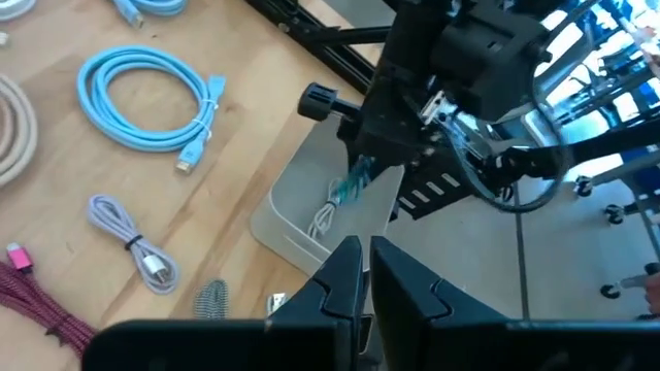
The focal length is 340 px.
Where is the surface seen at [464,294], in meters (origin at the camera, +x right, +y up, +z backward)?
(0.027, -0.021, -0.068)

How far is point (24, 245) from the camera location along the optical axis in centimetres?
27.0

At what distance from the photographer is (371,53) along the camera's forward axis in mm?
678

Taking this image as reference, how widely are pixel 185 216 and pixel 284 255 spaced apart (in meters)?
0.115

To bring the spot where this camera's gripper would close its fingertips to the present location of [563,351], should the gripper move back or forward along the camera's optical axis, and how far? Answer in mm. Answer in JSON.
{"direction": "back", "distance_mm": 74}

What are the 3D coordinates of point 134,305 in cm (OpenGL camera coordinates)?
(-17.6, -10.4, -29.4)

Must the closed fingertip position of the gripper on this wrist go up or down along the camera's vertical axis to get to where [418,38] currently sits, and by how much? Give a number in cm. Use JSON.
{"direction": "up", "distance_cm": 14.7}

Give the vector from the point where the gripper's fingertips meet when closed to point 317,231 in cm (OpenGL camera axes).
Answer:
(-3.0, -3.4, -30.9)

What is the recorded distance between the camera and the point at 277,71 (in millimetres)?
531

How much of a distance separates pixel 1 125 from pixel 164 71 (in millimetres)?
171

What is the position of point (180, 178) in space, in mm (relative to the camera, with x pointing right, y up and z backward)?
(-168, 11, -367)

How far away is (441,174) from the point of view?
69.9cm

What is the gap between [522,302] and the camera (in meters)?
2.034

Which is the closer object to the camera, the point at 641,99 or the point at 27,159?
the point at 27,159

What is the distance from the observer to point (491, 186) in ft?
2.345

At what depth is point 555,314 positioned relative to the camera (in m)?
2.173

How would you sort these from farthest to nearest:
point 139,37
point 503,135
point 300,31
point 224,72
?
point 503,135 > point 300,31 > point 224,72 > point 139,37

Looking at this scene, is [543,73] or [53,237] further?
[543,73]

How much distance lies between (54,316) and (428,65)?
1.197 feet

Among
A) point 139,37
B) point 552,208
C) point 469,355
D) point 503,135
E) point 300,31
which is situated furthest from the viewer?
point 552,208

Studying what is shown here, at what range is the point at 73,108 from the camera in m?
0.337

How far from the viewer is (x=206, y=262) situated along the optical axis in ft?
1.129

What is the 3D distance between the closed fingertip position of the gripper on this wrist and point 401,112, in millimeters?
218

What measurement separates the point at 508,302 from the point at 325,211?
195.6 cm

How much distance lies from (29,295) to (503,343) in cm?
34.2

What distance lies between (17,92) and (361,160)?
1.101 ft

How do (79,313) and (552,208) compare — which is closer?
(79,313)
